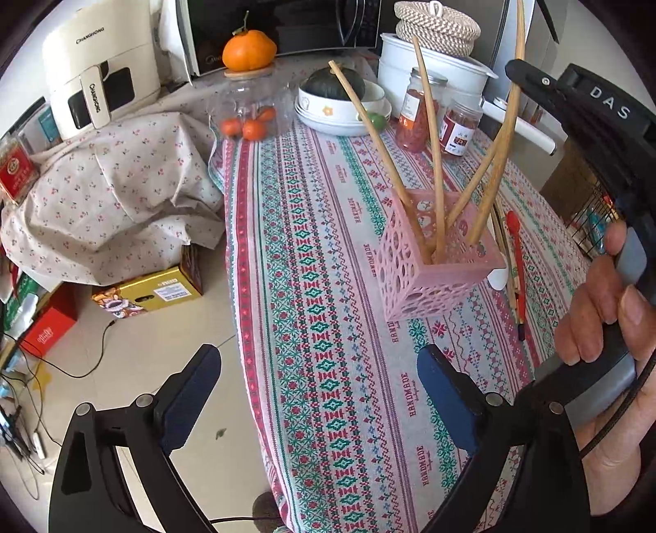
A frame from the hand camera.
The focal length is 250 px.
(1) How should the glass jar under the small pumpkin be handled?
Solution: Take the pumpkin off first, then lift the jar gently with a steady grip around its sides.
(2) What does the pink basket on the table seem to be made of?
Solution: Pink plastic
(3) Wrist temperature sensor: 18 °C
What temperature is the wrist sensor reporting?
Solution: The wrist sensor is reporting 18 °C.
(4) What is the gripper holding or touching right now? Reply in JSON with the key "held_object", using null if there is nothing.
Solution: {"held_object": null}
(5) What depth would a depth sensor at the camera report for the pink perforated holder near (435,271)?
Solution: Approximately 14.5 cm
